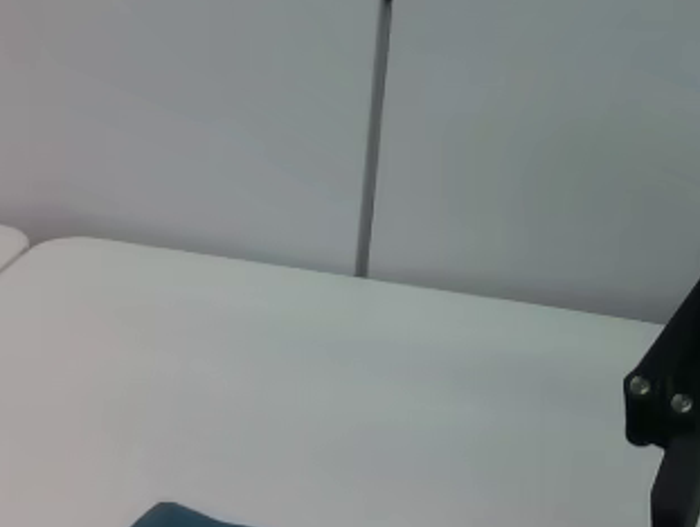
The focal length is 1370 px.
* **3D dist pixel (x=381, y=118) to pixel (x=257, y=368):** 0.173 metres
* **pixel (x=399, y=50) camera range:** 0.773 metres
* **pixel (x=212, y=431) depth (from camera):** 0.642 metres
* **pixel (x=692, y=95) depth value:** 0.751 metres
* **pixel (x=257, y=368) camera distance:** 0.704 metres
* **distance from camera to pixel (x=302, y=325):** 0.752 metres
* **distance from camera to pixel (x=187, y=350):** 0.717 metres
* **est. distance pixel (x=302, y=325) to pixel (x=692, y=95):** 0.251 metres
